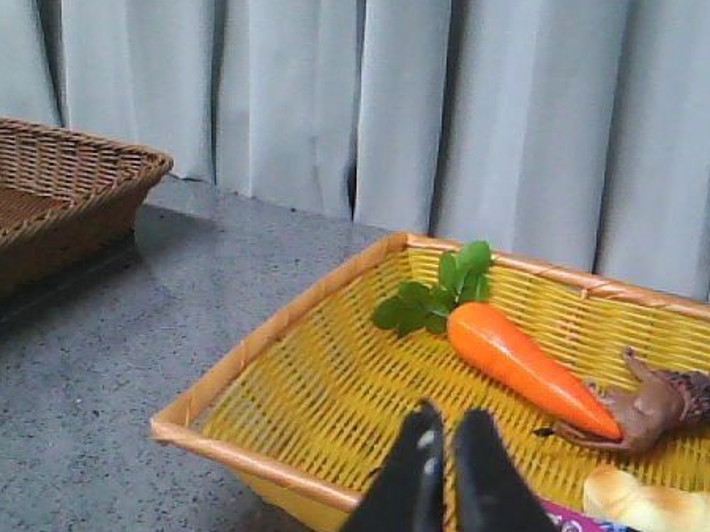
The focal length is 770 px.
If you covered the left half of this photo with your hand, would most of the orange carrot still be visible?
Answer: yes
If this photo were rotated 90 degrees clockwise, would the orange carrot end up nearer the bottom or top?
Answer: bottom
